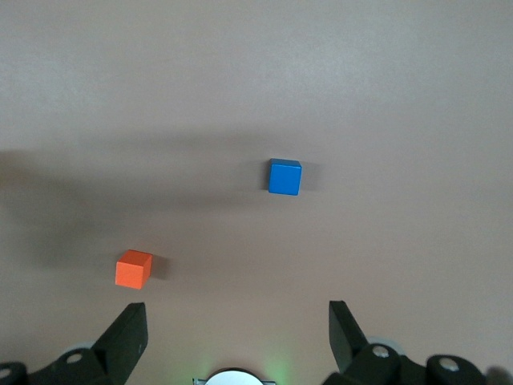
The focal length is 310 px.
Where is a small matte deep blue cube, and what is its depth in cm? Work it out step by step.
Location: (285, 172)
Edges: (283, 193), (286, 160)
Span in the image = sqrt((286 - 283)**2 + (193 - 160)**2) = 33 px
Actual span ~ 5.7 cm
Depth = focal length * actual span / span in the image = 310 * 5.7 / 33 = 53.5 cm
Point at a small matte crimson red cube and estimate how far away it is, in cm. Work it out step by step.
Location: (134, 265)
Edges: (129, 286), (137, 251)
Span in the image = sqrt((137 - 129)**2 + (286 - 251)**2) = 36 px
Actual span ~ 6.6 cm
Depth = focal length * actual span / span in the image = 310 * 6.6 / 36 = 56.8 cm
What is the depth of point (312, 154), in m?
0.544
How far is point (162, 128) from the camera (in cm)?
53.9
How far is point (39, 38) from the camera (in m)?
0.501
